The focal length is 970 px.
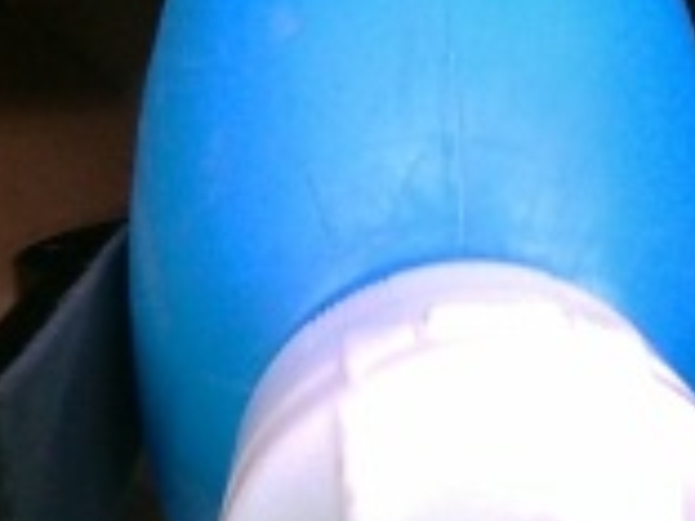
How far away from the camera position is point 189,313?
73mm

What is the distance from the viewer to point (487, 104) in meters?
0.069

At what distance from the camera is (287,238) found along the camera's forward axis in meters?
0.069

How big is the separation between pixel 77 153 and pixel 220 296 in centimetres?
11.2

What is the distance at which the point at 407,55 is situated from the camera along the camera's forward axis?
7.0cm

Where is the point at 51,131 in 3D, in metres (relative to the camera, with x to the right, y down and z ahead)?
(-0.053, -0.023, 0.174)

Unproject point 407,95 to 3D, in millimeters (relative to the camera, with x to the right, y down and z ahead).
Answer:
(4, -12, 69)

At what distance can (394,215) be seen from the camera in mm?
67

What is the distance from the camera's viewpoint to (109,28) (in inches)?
8.88

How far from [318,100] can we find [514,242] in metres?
0.018

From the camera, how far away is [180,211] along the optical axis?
0.075m

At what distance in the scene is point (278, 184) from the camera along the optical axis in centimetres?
7.0

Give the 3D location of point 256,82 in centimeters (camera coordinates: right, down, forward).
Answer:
(-0.7, -1.3, 7.3)

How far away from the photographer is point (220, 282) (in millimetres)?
71

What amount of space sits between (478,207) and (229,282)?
1.9cm
